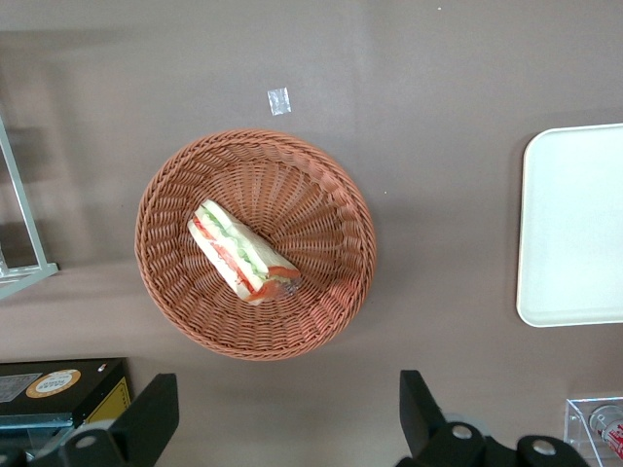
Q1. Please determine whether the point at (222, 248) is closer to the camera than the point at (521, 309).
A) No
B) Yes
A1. B

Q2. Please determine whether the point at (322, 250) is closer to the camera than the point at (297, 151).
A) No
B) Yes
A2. A

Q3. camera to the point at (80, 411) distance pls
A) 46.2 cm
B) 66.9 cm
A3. A

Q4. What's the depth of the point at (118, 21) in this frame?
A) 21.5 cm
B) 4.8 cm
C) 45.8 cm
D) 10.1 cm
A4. C

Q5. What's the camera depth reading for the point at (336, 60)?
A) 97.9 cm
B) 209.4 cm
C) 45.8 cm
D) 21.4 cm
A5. C

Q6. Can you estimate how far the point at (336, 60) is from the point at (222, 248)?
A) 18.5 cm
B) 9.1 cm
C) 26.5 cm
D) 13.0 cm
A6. C

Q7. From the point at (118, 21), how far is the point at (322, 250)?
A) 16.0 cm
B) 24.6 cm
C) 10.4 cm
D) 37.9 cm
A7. D

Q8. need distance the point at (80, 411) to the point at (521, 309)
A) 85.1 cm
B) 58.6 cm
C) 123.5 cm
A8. B

